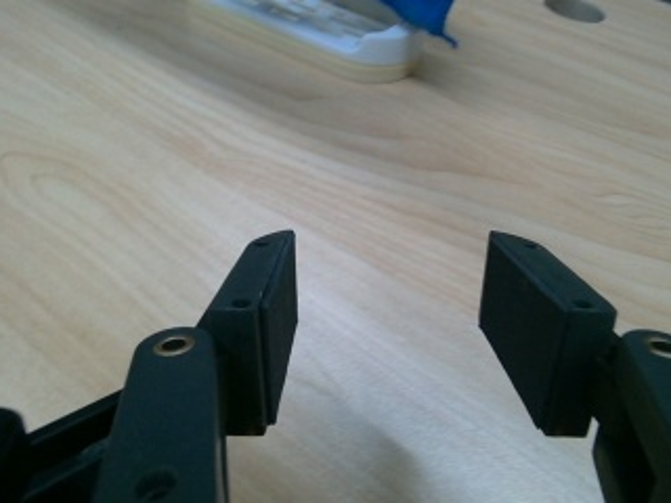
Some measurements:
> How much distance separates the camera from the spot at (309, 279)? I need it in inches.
The camera is 6.6 in from the spot at (309, 279).
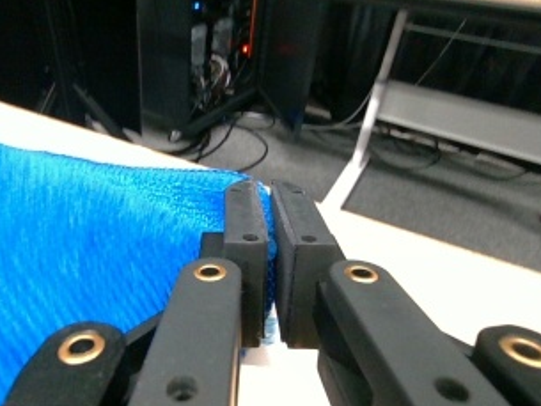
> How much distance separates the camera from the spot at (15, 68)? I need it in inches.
The camera is 50.8 in from the spot at (15, 68).
